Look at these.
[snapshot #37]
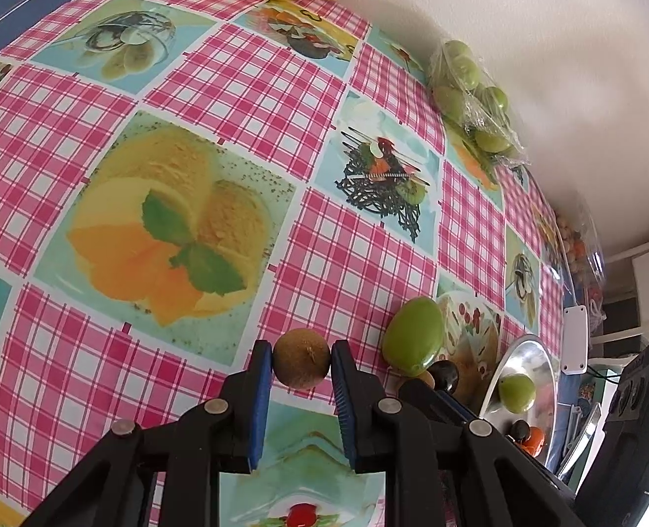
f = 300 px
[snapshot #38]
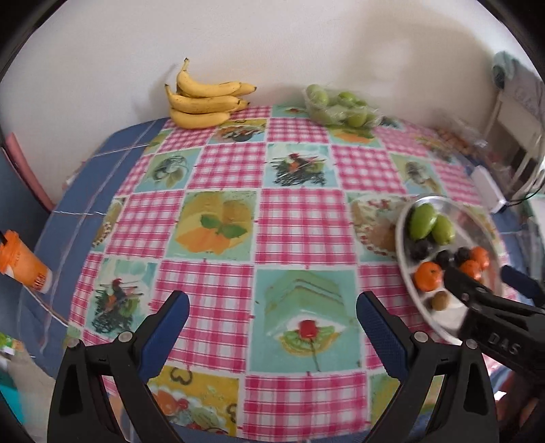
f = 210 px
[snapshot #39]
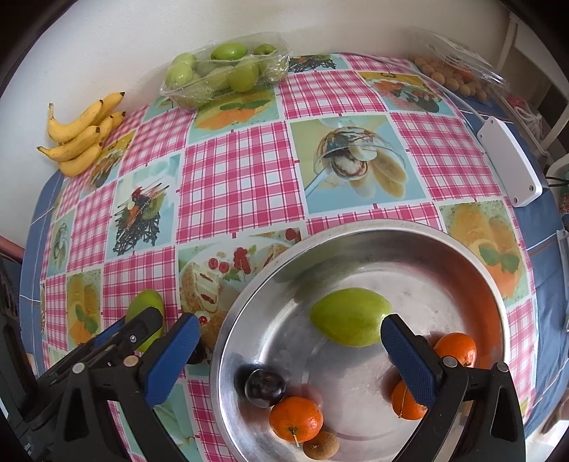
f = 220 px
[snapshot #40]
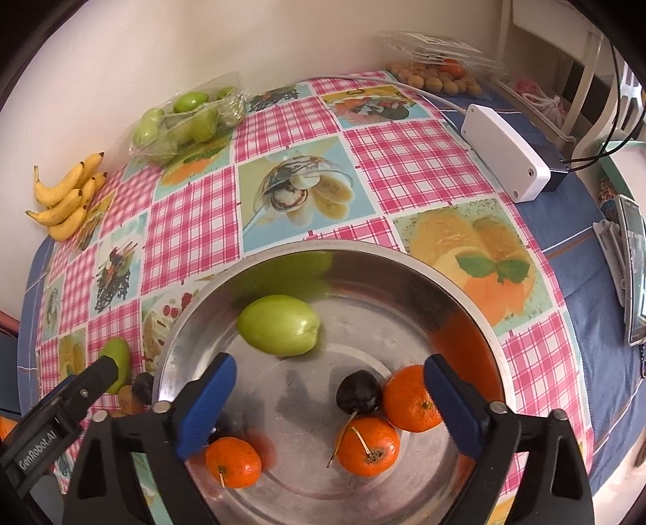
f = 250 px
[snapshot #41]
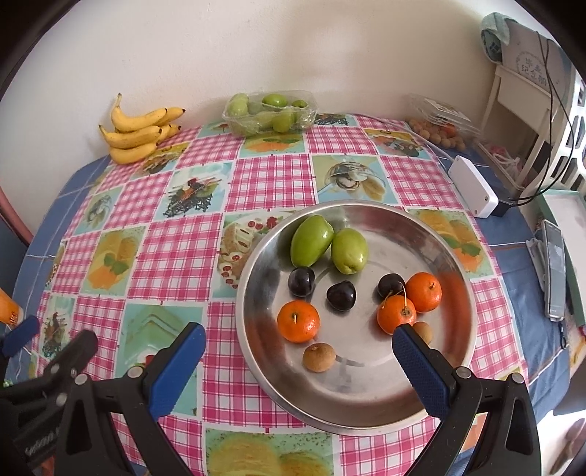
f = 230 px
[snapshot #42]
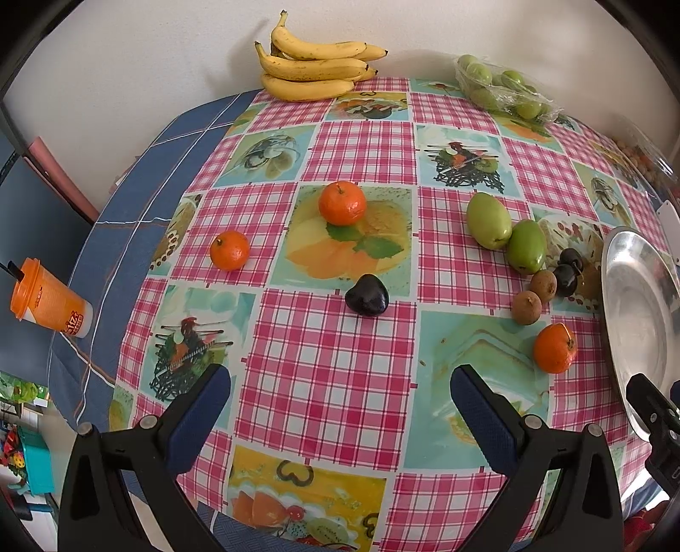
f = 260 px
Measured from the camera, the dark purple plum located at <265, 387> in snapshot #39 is 12.7 cm away.
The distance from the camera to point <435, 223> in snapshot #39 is 16.4 cm.
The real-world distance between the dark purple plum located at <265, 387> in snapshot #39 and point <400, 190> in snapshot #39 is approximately 19.8 cm.
